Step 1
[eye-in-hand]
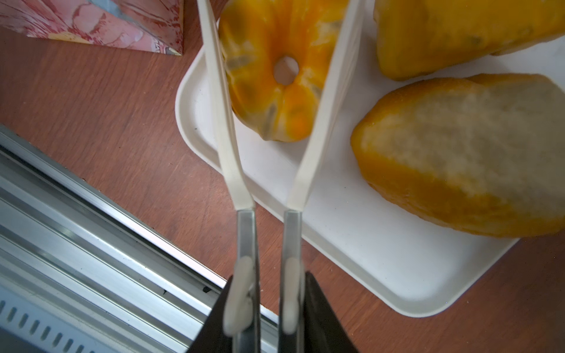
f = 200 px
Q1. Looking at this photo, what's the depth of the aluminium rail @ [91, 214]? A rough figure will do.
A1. 7 inches

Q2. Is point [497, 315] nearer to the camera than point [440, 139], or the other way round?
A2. point [440, 139]

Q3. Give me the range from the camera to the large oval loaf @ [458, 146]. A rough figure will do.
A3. 4 inches

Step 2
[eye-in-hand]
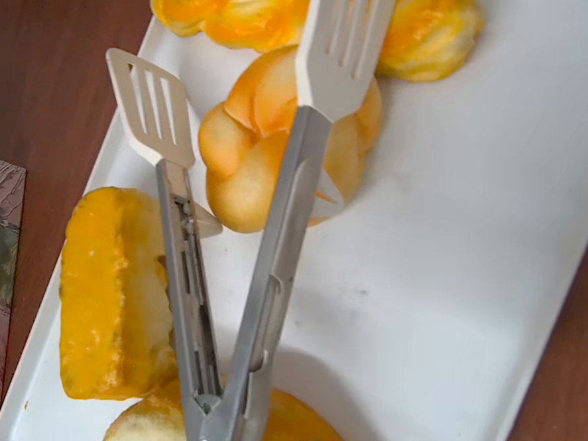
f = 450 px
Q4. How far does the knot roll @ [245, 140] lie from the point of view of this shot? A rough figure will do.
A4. 8 inches

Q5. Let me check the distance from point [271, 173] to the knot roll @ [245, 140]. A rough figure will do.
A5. 1 inch

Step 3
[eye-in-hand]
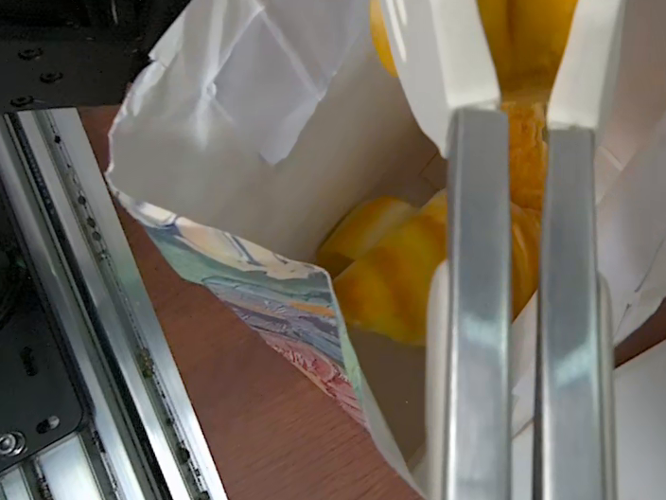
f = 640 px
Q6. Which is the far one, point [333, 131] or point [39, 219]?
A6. point [39, 219]

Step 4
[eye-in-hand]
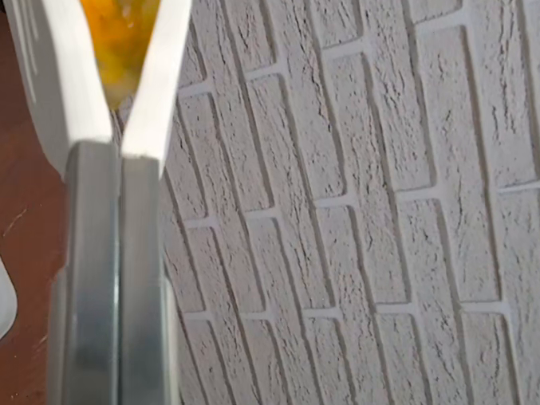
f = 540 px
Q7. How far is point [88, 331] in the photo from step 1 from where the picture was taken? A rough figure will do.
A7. 7 inches

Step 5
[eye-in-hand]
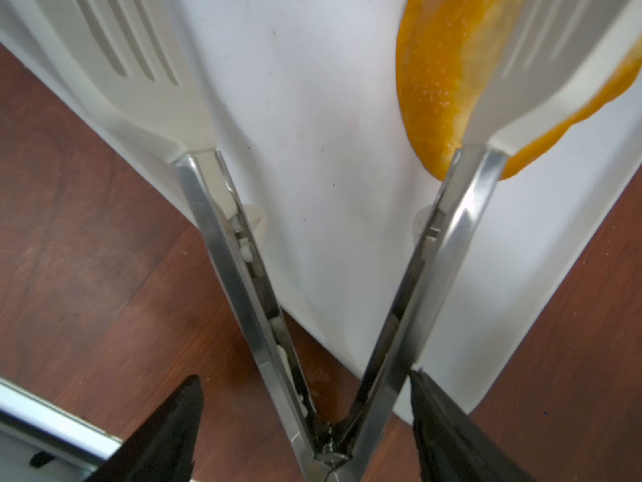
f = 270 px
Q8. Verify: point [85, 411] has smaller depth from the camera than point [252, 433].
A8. yes

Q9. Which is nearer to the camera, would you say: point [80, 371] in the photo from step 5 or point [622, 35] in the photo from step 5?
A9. point [622, 35] in the photo from step 5

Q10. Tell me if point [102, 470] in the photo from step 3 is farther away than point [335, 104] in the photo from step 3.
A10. yes

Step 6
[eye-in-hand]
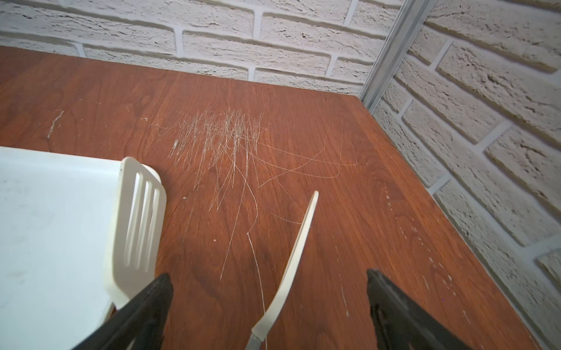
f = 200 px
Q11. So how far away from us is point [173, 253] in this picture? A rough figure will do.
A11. 6 inches

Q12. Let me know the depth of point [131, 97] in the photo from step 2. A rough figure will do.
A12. 9 inches

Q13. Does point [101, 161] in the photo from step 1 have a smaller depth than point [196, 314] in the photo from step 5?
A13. no

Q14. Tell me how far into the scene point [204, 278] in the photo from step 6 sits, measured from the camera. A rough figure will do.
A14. 6 inches

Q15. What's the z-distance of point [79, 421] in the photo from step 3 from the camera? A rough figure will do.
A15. 16 inches

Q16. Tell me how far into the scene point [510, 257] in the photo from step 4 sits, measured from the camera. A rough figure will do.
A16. 27 inches

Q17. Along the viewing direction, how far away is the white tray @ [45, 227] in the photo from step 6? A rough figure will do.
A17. 6 inches

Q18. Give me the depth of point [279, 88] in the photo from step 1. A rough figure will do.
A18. 4 inches

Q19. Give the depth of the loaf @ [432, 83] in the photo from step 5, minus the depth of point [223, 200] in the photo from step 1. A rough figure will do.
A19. -2 inches

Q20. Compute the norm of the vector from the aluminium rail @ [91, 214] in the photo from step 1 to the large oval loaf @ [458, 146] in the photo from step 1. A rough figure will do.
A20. 11 inches

